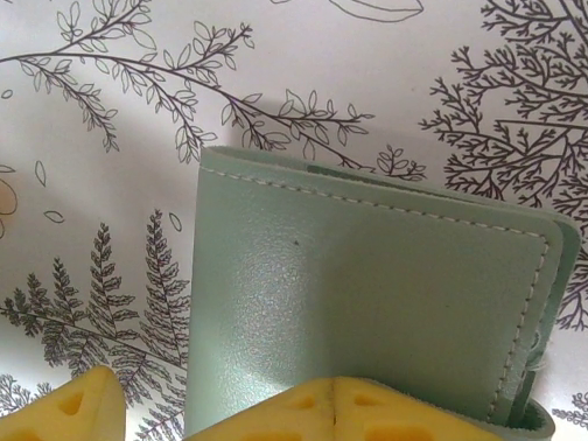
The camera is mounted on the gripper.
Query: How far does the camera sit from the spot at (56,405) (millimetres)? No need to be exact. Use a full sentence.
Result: The distance from the camera to the spot at (56,405) is 98 millimetres.
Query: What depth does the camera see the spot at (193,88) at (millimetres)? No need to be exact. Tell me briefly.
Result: The spot at (193,88) sits 109 millimetres from the camera.
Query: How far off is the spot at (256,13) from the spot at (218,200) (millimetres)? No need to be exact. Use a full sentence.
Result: A straight line from the spot at (218,200) to the spot at (256,13) would be 42 millimetres long.
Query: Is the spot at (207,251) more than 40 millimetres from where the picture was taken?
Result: Yes
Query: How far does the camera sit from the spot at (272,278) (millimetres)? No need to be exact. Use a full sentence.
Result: The camera is separated from the spot at (272,278) by 93 millimetres.
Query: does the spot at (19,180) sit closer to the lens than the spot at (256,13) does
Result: No
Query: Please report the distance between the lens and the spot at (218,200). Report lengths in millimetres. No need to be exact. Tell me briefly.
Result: The spot at (218,200) is at a depth of 94 millimetres.
